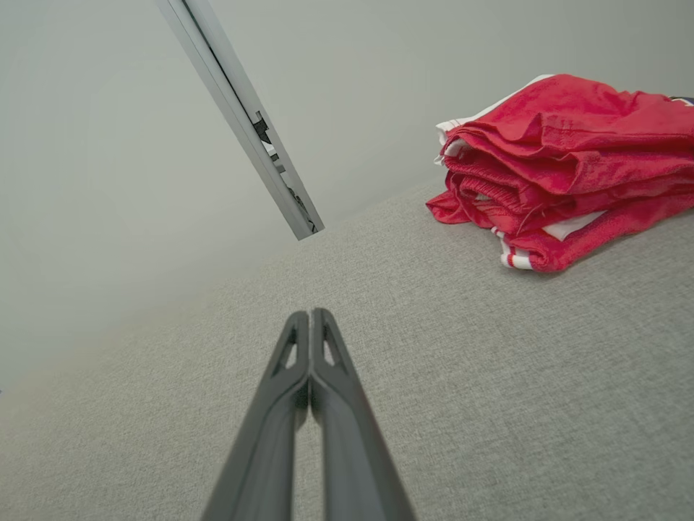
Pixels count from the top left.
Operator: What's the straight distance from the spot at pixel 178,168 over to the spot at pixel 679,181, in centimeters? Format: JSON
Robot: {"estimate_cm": 70.0}
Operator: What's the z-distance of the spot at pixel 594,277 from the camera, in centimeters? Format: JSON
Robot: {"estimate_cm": 22.6}
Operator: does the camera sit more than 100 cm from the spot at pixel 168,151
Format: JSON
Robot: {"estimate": false}
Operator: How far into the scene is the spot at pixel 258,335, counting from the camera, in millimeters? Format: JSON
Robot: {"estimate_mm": 306}
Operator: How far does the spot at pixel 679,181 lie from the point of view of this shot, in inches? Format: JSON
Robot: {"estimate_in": 9.0}
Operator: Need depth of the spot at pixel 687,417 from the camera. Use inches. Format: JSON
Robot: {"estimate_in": 6.0}
